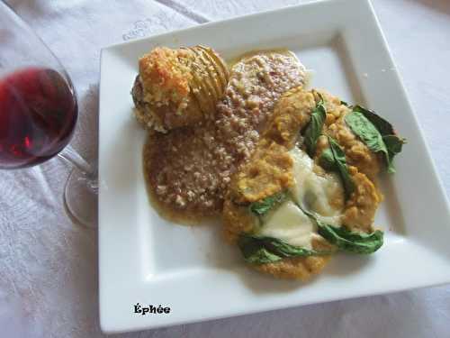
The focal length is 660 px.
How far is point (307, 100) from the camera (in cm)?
53.7
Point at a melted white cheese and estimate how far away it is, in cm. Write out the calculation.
Position in the image: (308, 199)
Edges: (284, 241), (319, 175)
Apparent size = sqrt((319 - 284)**2 + (241 - 175)**2) = 75 px
Real size ~ 5.6 cm
Distance from the camera = focal length * real size / apparent size = 660 * 5.6 / 75 = 49.3 cm
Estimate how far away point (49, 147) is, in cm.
46.6
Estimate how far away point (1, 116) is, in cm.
43.8
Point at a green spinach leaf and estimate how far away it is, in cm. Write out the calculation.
Position in the image: (270, 250)
Edges: (238, 245), (330, 252)
Apparent size = sqrt((330 - 238)**2 + (252 - 245)**2) = 92 px
Real size ~ 6.9 cm
Distance from the camera = focal length * real size / apparent size = 660 * 6.9 / 92 = 49.5 cm
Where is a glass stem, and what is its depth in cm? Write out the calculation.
Position in the image: (77, 161)
Edges: (63, 150), (94, 176)
Apparent size = sqrt((94 - 63)**2 + (176 - 150)**2) = 40 px
Real size ~ 3.4 cm
Distance from the camera = focal length * real size / apparent size = 660 * 3.4 / 40 = 56.1 cm
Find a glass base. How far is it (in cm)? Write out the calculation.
Position in the image: (81, 198)
Edges: (76, 168), (86, 227)
Apparent size = sqrt((86 - 76)**2 + (227 - 168)**2) = 60 px
Real size ~ 5.2 cm
Distance from the camera = focal length * real size / apparent size = 660 * 5.2 / 60 = 57.2 cm
